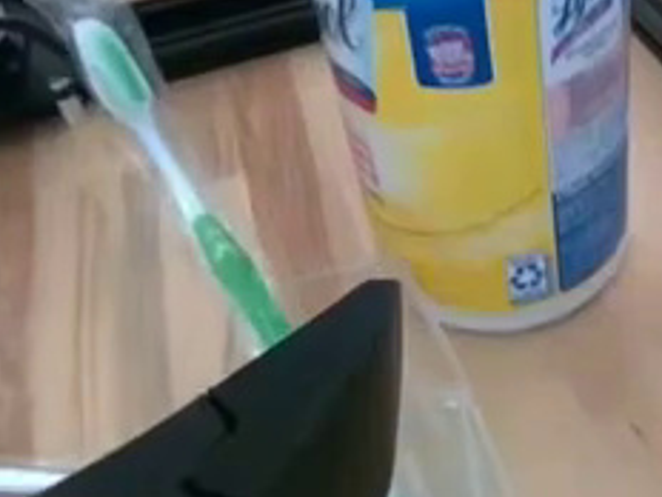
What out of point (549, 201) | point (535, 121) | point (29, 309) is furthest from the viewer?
point (29, 309)

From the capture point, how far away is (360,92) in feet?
1.00

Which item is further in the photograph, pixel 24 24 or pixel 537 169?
pixel 24 24

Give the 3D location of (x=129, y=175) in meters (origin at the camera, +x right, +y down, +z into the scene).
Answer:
(-0.100, -0.038, 0.493)

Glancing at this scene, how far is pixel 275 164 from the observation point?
0.47 metres

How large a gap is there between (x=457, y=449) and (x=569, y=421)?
41mm

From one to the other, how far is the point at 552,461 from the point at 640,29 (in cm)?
27.5

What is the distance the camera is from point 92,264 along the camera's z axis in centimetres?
44.8

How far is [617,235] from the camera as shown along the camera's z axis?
1.170 ft

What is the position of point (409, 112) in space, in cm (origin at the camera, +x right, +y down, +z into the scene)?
(2.6, -4.4, 29.5)

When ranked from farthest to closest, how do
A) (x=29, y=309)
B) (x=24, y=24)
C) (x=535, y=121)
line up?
(x=24, y=24)
(x=29, y=309)
(x=535, y=121)

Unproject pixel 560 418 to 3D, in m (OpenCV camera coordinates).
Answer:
(0.083, 0.061, 0.332)

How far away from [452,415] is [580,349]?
0.183 ft

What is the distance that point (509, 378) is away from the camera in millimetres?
349

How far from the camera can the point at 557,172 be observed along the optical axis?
310 millimetres

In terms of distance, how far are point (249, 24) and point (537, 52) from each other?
31.1cm

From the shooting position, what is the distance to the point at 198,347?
1.302 ft

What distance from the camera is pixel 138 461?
0.07m

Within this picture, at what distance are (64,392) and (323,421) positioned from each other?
337 millimetres

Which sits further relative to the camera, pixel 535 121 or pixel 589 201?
pixel 589 201

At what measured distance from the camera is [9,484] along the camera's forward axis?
358 mm

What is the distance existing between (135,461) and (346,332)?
27 millimetres
